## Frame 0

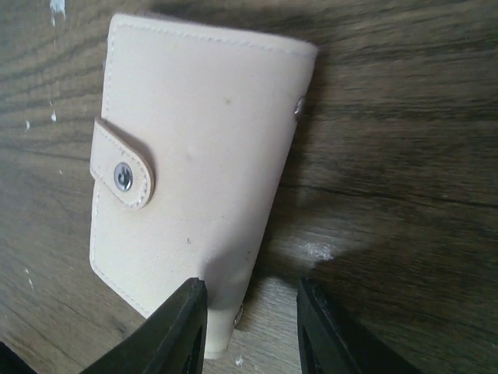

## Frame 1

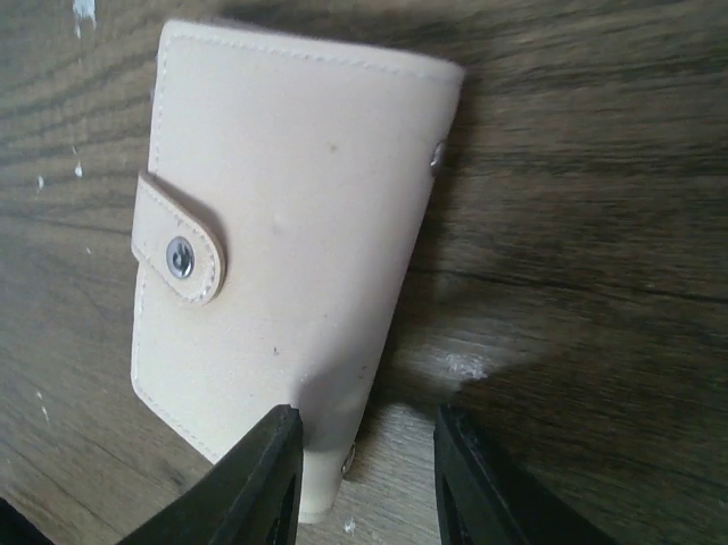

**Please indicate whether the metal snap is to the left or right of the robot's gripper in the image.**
Left.

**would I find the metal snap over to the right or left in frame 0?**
Left.

